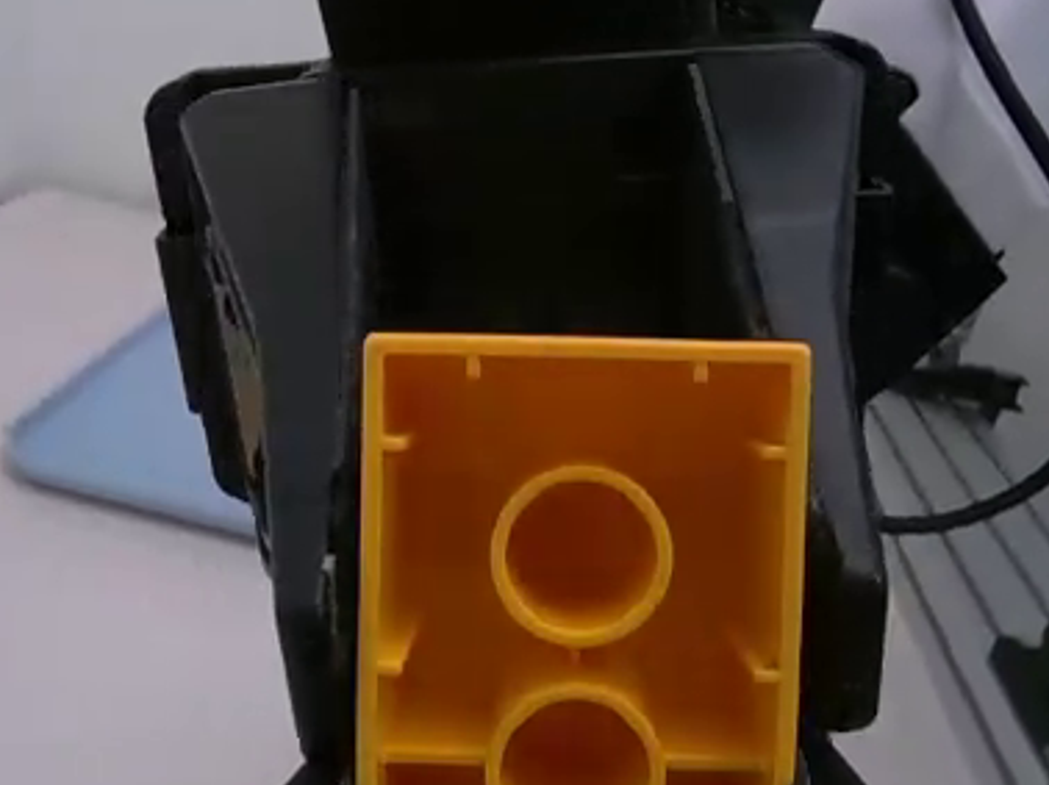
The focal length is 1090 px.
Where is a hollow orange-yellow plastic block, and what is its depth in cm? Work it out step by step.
Location: (586, 506)
Edges: (358, 690), (794, 699)
Apparent size = √((794 − 358)² + (699 − 690)²) = 436 px
Physical size ≈ 3.0 cm
Depth = focal length × physical size ÷ apparent size = 1090 × 3.0 ÷ 436 = 7.5 cm
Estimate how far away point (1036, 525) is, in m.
0.742
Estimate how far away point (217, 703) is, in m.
0.437
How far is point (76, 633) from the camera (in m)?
0.453
